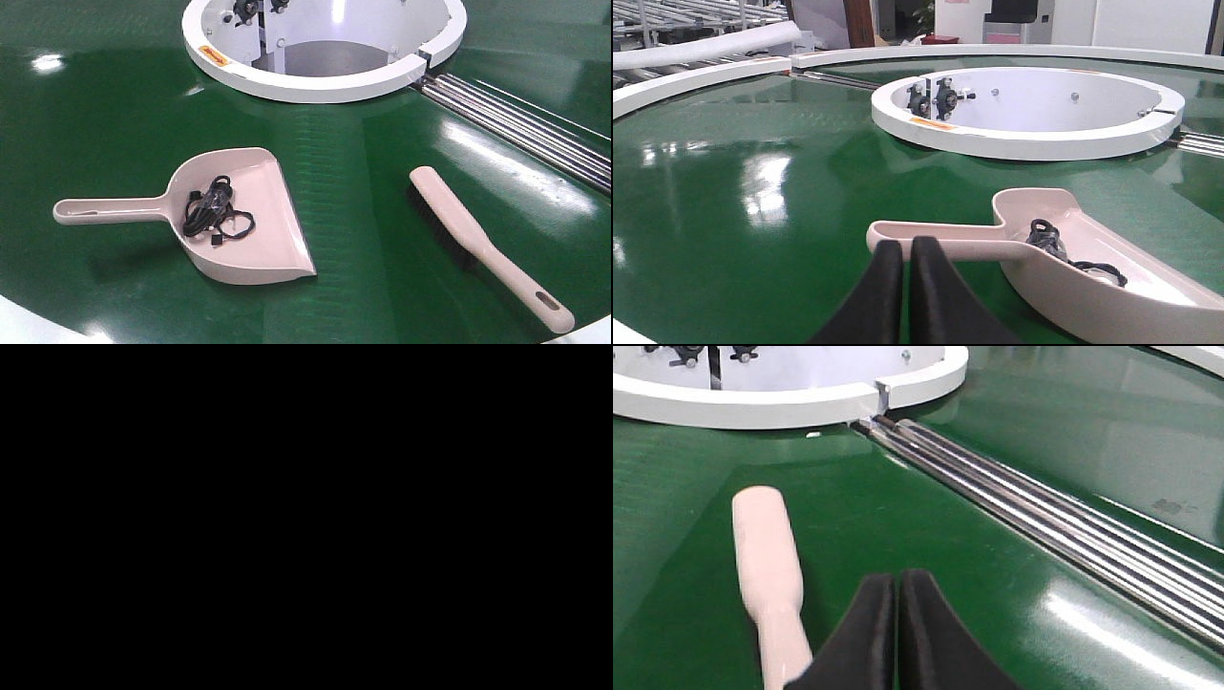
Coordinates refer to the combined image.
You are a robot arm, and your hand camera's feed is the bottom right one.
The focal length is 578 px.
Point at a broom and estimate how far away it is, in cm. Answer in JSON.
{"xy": [770, 565], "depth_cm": 36.0}
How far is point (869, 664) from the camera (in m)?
0.081
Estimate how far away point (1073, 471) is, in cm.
65.7
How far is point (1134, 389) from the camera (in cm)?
97.2
